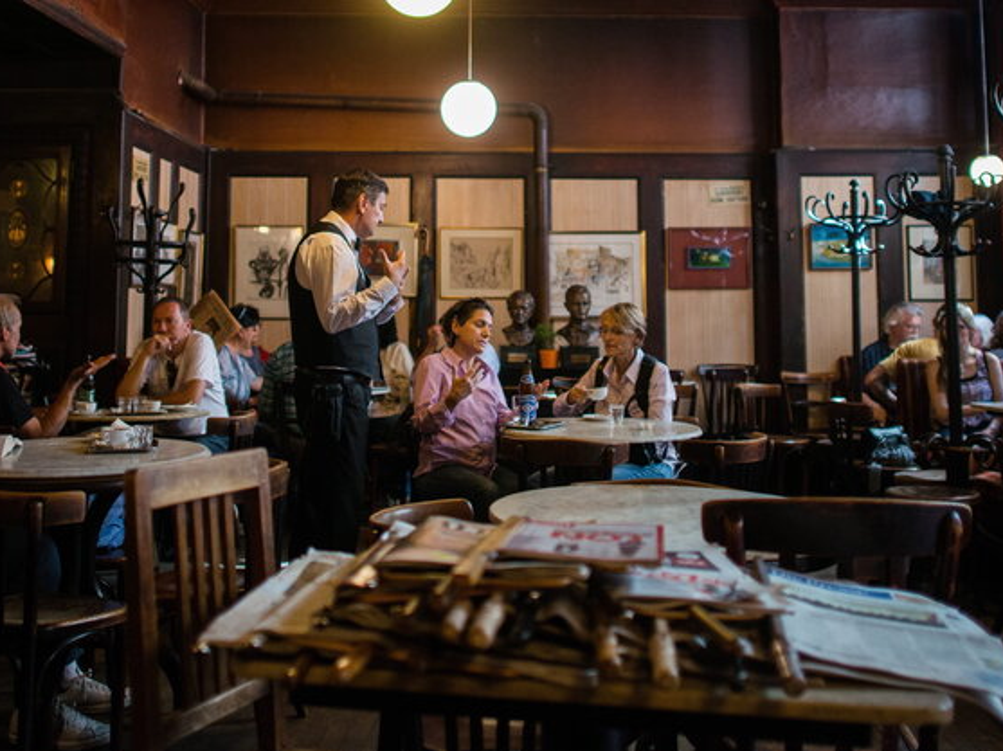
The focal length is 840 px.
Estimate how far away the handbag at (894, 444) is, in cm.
481.2
